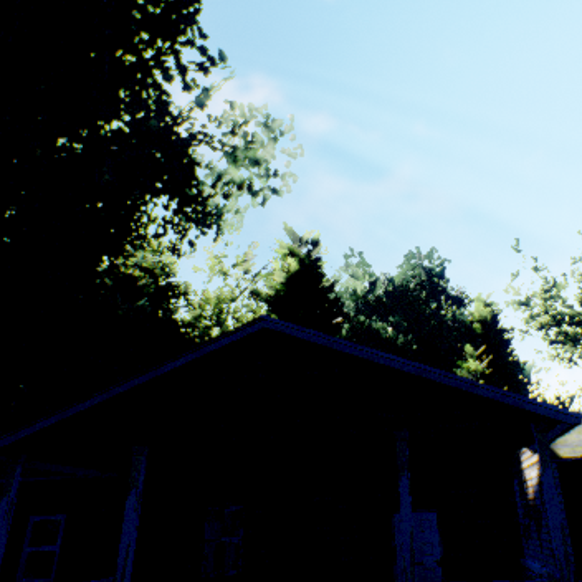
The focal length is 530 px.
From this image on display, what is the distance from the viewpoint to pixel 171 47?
17.1 m

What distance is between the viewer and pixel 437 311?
70.4m

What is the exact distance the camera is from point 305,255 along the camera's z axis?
143ft

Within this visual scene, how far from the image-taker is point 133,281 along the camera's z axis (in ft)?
126

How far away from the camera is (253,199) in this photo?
30.7m

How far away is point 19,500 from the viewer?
16568 millimetres

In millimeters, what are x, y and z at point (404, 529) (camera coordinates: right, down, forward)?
(1975, 4027, 9142)

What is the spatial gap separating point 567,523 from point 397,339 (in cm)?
3916

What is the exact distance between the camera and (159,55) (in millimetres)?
17532

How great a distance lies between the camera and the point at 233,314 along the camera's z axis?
41829 millimetres

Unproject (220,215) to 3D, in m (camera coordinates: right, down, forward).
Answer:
(-3.56, -4.13, 28.73)

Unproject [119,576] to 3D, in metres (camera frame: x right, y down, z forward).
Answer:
(-2.85, 4.86, 10.10)

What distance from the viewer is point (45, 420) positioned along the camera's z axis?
11.0m
